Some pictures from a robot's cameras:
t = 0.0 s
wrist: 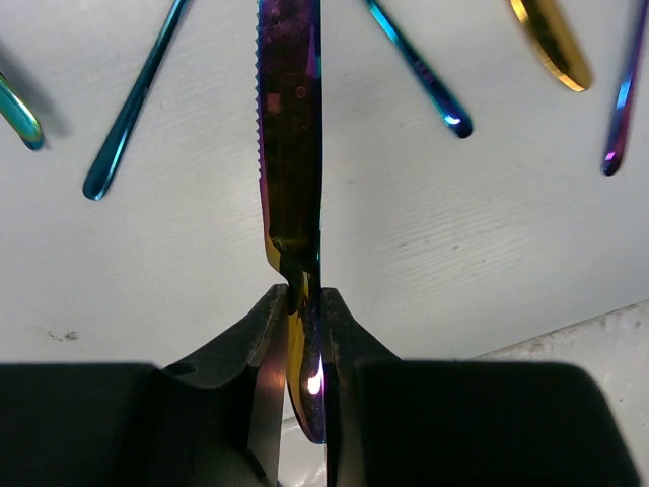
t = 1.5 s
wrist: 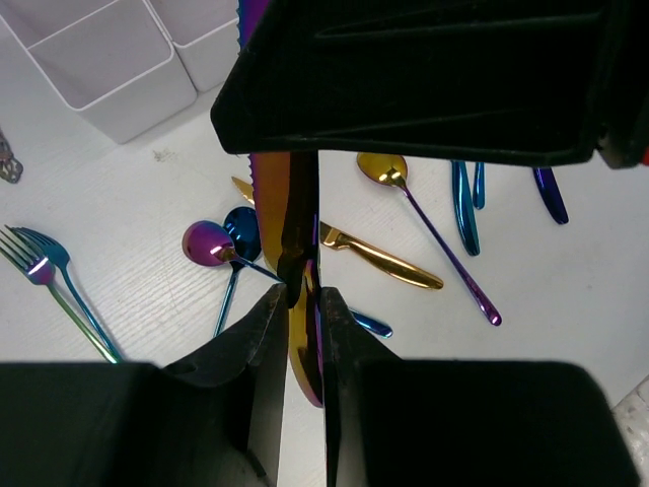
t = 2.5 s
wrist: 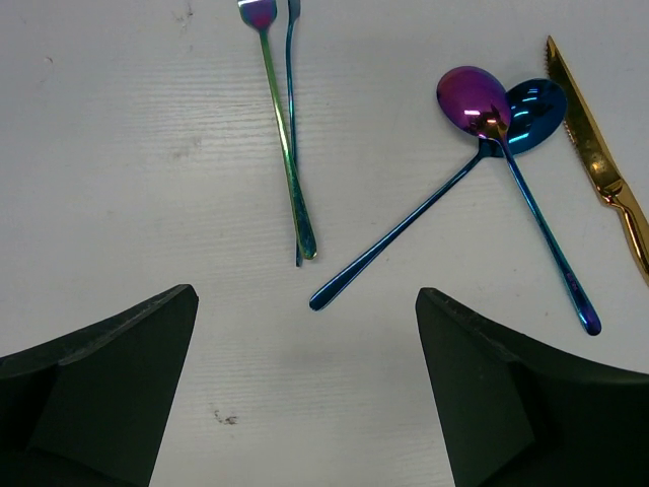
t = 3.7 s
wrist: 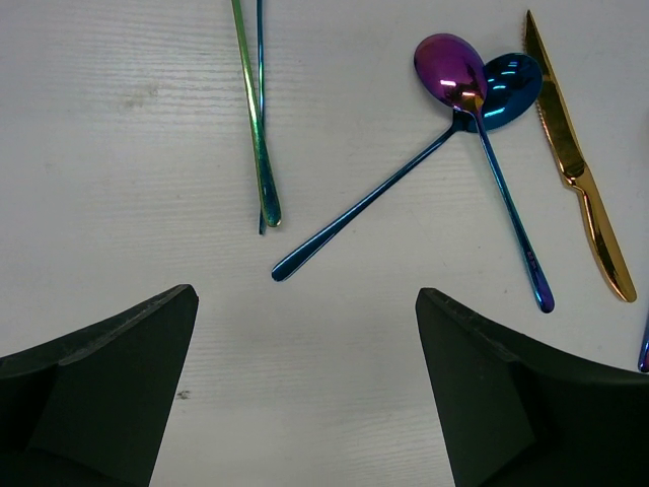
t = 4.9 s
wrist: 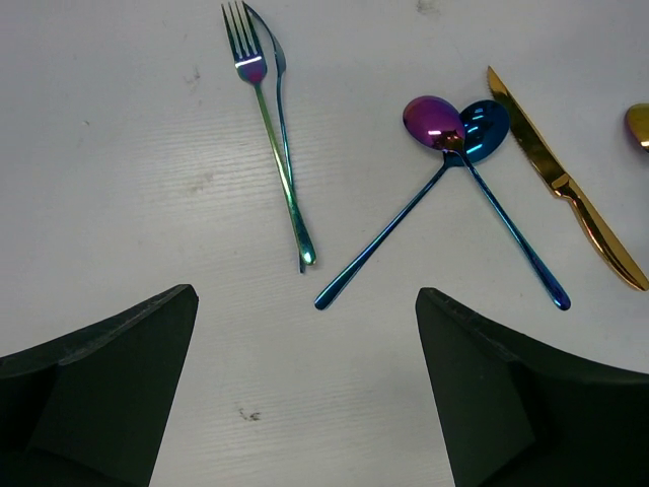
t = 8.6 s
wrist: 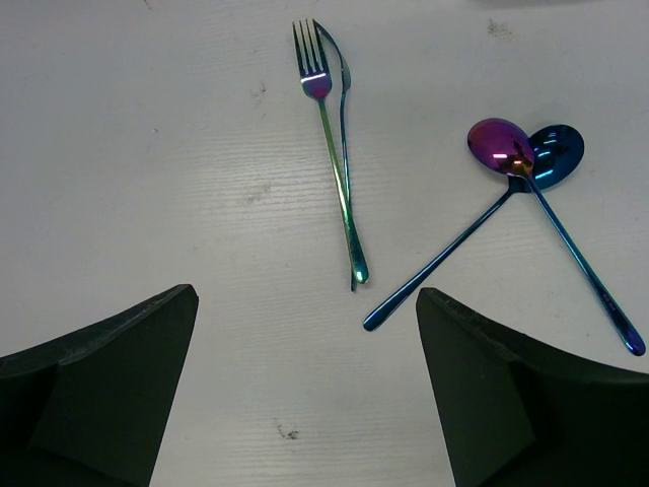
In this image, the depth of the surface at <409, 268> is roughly 30.4 cm.
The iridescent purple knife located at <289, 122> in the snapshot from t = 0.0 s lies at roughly 11.4 cm from the camera.
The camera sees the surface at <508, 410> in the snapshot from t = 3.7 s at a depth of 7.8 cm.
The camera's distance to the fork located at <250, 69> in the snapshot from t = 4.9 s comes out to 31.1 cm.
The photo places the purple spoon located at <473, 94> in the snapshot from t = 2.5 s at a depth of 24.6 cm.
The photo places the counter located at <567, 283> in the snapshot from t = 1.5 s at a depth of 37.2 cm.
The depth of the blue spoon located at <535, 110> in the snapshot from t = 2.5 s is 24.0 cm.
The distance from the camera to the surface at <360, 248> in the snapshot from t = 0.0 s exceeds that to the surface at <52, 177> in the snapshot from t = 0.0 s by 4.7 cm.
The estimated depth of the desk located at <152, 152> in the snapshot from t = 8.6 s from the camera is 32.8 cm.
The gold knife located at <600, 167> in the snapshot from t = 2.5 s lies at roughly 26.4 cm from the camera.
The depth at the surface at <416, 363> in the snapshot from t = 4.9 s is 31.4 cm.
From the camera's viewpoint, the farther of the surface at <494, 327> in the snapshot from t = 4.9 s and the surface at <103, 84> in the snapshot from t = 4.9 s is the surface at <103, 84> in the snapshot from t = 4.9 s.
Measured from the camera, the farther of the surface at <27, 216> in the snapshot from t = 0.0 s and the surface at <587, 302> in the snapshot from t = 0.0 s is the surface at <587, 302> in the snapshot from t = 0.0 s.
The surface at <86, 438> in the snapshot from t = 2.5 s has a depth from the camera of 8.2 cm.
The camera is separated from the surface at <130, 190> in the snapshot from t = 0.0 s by 20.2 cm.
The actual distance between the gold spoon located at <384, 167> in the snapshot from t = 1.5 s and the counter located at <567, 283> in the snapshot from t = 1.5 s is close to 20.5 cm.
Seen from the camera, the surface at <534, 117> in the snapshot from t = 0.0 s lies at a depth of 21.3 cm.
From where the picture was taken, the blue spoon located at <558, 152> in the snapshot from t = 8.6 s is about 27.9 cm away.
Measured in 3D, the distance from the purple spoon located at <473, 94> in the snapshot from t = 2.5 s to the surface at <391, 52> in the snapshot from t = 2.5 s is 6.0 cm.
